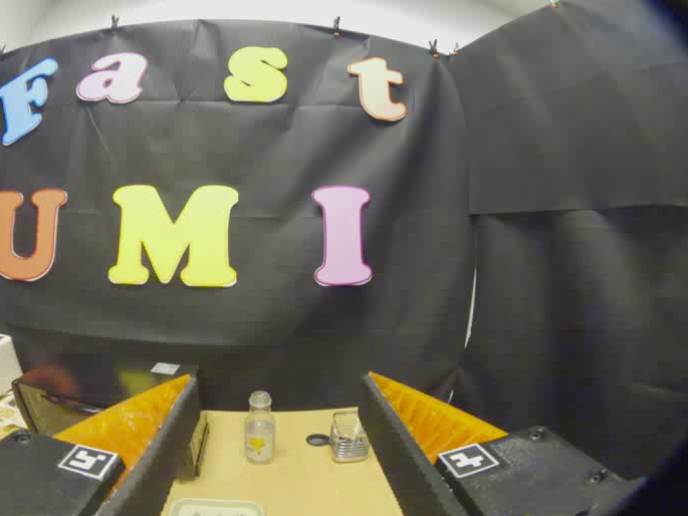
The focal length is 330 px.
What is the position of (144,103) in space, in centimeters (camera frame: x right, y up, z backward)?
(-54.5, 51.7, -69.5)

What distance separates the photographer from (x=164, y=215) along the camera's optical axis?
73.9cm

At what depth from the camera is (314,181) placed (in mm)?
866

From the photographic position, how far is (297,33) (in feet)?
2.773

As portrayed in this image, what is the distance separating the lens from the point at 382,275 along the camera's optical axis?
91.5cm

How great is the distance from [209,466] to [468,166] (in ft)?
3.936

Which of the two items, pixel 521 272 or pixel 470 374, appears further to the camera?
pixel 470 374

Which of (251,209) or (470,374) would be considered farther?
(470,374)

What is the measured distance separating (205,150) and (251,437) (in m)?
0.792

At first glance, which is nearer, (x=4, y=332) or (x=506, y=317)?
(x=4, y=332)

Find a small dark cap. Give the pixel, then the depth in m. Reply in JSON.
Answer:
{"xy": [317, 440], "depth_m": 0.610}

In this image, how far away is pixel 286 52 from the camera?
83.5 centimetres

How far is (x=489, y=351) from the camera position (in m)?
0.908

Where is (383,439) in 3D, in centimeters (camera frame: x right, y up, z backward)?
(2.0, -8.1, -11.0)

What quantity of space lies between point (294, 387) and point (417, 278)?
501 millimetres

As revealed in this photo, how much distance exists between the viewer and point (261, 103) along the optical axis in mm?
815

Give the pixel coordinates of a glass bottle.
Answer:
[259,430]

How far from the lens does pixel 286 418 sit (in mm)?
704

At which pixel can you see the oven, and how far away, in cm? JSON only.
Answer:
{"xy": [70, 395], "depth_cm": 34.1}

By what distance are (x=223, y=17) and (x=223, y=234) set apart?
0.890 m
